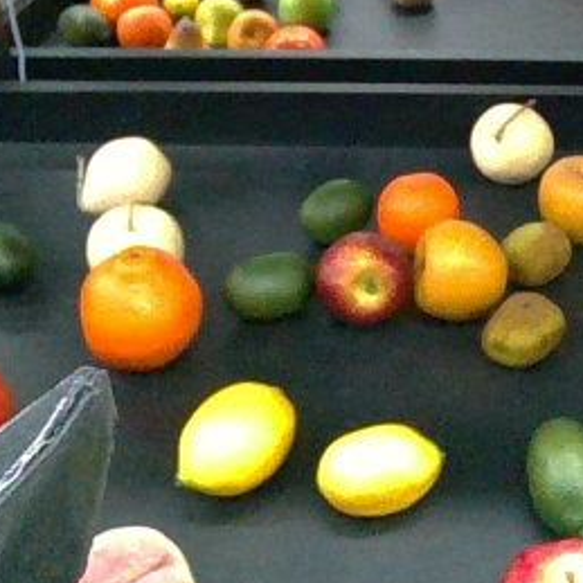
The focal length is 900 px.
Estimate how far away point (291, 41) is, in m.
1.271
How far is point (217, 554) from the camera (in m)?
0.574
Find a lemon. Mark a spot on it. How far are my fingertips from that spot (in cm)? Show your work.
Where the fingertips would meet: at (487, 406), depth ≈ 10.0 cm
Lemon: at (239, 435), depth ≈ 60.0 cm
Forward = object depth − fingertip depth = 60.0 − 10.0 = 50.0 cm
Right of the fingertips ≈ -12.7 cm
Down from the fingertips ≈ 13.2 cm
Total distance = √(forward² + right² + down²) = √(50.0² + (-12.7)² + 13.2²) = 53.2 cm
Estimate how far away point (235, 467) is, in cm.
59.4
